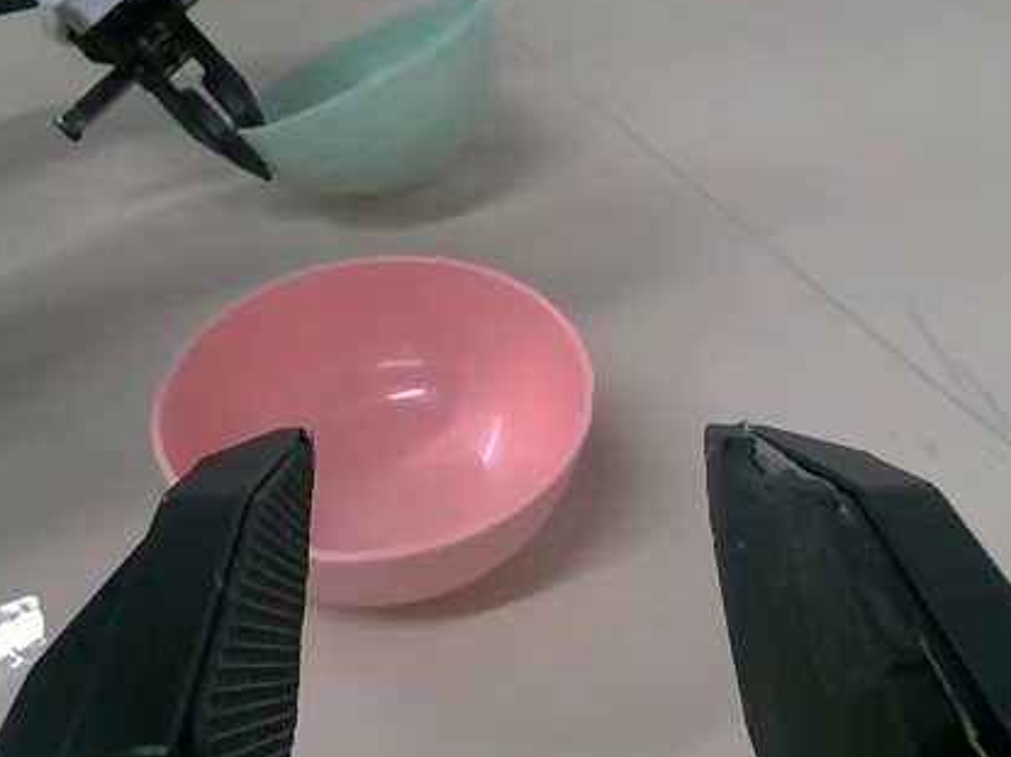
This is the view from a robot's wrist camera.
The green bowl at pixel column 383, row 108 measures 11.7 centimetres across.
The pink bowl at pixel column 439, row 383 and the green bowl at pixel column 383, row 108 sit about 13.5 centimetres from each other.
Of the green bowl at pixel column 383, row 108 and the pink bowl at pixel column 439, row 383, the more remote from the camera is the green bowl.
